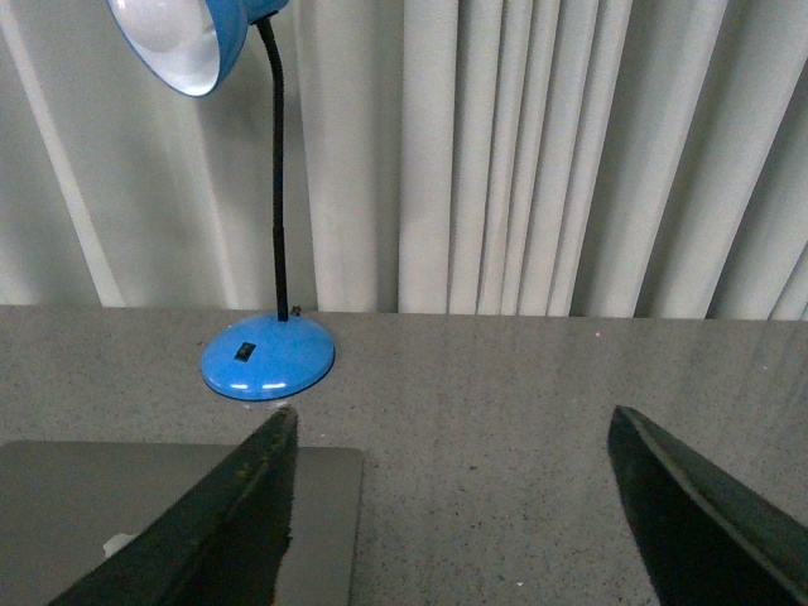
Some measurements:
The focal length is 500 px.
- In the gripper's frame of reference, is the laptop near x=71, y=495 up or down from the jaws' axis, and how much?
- 9.7 inches down
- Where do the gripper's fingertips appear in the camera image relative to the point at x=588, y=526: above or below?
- Above
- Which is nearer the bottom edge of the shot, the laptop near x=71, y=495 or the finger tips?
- The laptop near x=71, y=495
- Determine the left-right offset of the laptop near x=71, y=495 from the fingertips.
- 10.5 inches left
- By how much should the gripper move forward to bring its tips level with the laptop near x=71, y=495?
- Approx. 7.2 inches
